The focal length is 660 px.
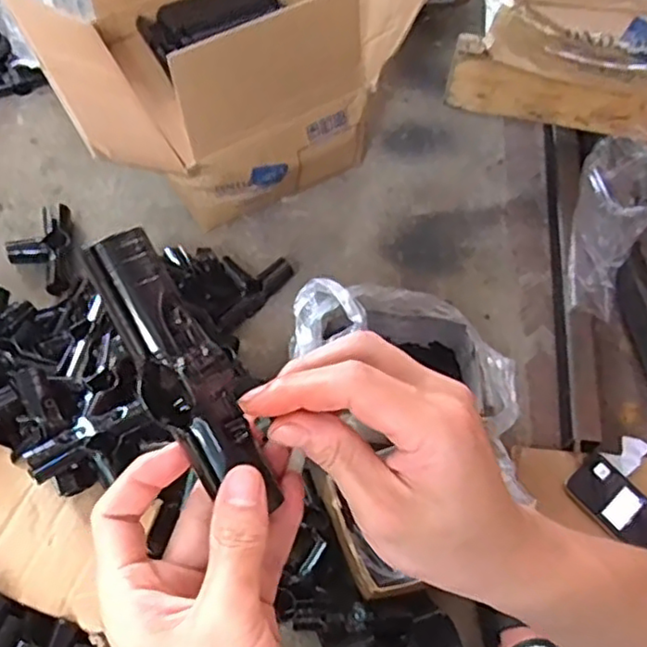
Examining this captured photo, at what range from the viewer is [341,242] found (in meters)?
1.002

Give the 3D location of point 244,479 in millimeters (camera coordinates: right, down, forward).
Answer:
(-32, 63, 260)

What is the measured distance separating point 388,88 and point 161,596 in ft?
3.511

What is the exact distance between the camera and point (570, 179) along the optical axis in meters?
1.057

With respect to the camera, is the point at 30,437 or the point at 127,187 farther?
the point at 127,187

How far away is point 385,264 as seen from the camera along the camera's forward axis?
987 mm

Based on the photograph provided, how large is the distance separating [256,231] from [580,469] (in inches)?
22.31

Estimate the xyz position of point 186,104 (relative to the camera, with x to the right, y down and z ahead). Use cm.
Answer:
(-16.5, -25.9, 83.8)

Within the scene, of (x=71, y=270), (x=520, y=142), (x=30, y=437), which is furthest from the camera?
(x=520, y=142)

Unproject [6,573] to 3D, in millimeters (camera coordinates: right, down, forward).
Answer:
(-295, 233, 592)

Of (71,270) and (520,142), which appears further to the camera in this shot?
(520,142)

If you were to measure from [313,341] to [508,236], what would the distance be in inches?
16.51

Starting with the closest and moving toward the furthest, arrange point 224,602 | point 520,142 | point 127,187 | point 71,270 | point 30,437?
point 224,602 < point 30,437 < point 71,270 < point 127,187 < point 520,142

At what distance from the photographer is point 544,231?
40.50 inches

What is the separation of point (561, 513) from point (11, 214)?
861 millimetres

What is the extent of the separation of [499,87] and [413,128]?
0.163 m

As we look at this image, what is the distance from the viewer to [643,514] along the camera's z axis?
797 mm

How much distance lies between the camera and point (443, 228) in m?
1.039

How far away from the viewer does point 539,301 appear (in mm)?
975

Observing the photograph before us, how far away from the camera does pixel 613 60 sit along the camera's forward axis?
91.5 cm

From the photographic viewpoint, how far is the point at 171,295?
27.6cm

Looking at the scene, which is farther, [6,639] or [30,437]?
[30,437]

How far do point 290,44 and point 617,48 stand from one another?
41.9 cm
